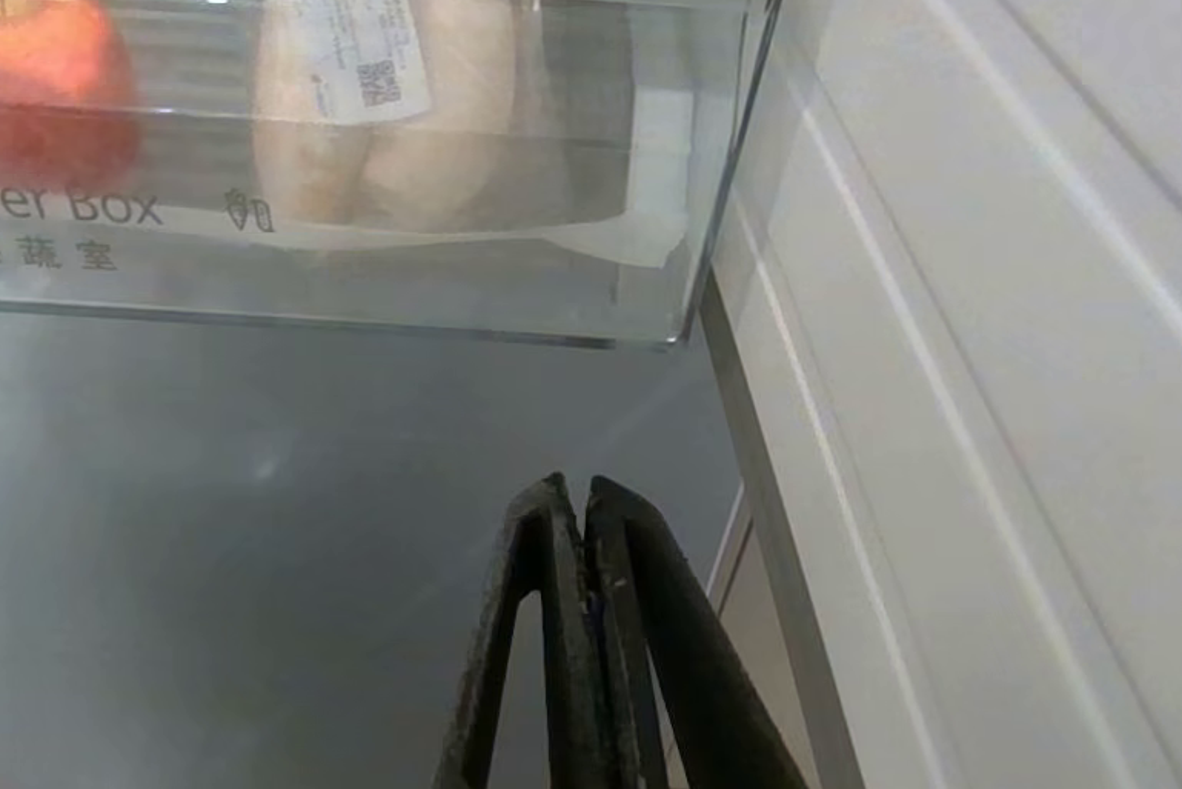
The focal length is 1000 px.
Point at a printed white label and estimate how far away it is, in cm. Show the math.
Location: (386, 45)
Endpoints: (309, 63), (417, 35)
Apparent span = √((417 − 309)² + (63 − 35)²) = 112 px
Real span ≈ 3.5 cm
Depth = focal length × real span ÷ apparent span = 1000 × 3.5 ÷ 112 = 31.2 cm
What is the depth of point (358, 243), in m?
0.350
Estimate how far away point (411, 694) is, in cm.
80.0
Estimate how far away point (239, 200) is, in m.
0.339
